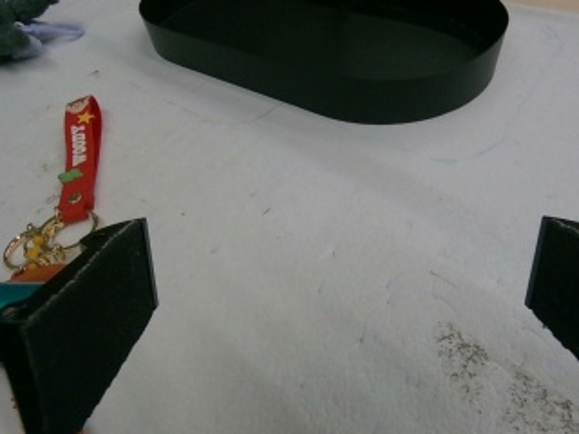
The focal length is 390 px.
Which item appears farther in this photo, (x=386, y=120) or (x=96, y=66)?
(x=96, y=66)

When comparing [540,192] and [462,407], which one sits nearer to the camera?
[462,407]

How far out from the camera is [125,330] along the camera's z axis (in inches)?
3.13

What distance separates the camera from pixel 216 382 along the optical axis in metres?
0.147

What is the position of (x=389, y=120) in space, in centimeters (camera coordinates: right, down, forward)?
(5.9, -5.7, 23.0)

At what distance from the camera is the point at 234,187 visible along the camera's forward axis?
0.701 ft

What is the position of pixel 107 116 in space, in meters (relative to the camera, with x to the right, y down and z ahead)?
(-0.126, -0.070, 0.275)

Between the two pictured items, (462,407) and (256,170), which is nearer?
(462,407)

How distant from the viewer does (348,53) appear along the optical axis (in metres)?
0.291

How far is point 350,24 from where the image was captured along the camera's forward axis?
32.2cm

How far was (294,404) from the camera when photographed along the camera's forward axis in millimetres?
138

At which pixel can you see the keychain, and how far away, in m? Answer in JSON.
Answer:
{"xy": [80, 158], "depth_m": 0.236}

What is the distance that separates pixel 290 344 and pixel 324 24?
276 mm

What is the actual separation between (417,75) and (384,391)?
0.208m

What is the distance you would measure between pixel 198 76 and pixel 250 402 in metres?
0.238

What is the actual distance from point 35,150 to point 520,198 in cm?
28.9

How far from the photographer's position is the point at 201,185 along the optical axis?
218 mm

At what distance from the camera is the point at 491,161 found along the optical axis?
0.202m
